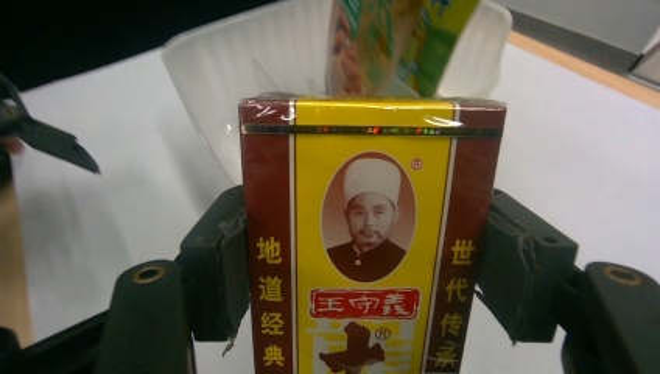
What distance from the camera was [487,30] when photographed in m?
0.270

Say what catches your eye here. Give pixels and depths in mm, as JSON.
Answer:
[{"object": "container", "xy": [235, 70], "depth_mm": 287}]

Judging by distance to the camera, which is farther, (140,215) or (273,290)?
(140,215)

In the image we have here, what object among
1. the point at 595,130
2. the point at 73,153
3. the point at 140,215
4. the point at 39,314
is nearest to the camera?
the point at 73,153

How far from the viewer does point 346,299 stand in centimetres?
8.5

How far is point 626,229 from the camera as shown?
23.2 cm

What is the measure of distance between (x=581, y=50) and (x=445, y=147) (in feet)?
5.900

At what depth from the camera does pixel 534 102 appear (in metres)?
0.319

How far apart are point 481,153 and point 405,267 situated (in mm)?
32

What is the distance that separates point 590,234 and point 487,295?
206 millimetres

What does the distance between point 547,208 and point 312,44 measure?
0.776 feet

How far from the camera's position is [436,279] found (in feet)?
0.275

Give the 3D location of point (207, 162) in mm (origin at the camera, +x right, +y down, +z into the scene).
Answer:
(-107, -21, 297)

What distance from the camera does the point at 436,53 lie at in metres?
0.219

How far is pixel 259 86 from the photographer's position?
1.007 ft

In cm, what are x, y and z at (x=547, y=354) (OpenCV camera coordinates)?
(12.2, 9.4, 18.9)

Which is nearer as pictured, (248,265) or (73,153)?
(248,265)

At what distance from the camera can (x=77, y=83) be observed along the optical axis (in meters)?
0.391
